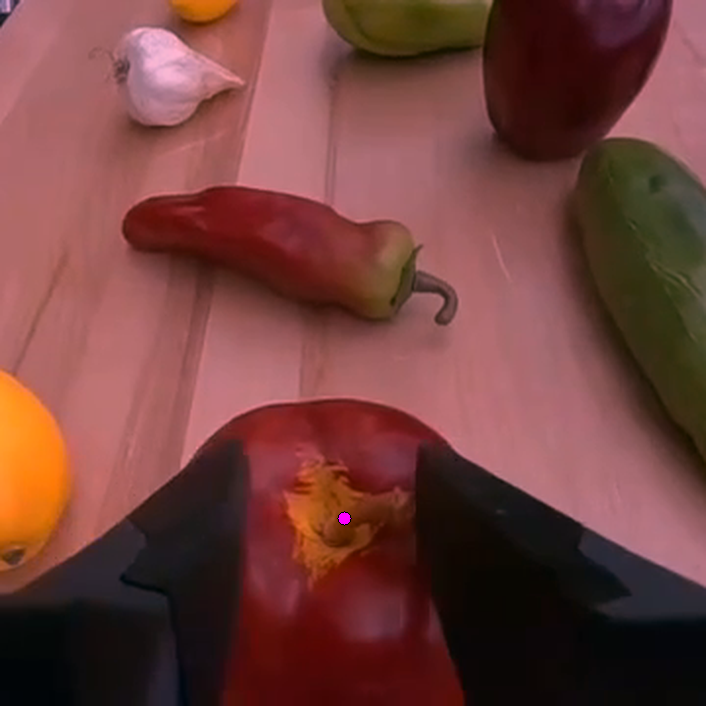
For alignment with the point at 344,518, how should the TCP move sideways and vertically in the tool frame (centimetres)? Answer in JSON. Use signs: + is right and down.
{"right_cm": 0.1, "down_cm": 1.1}
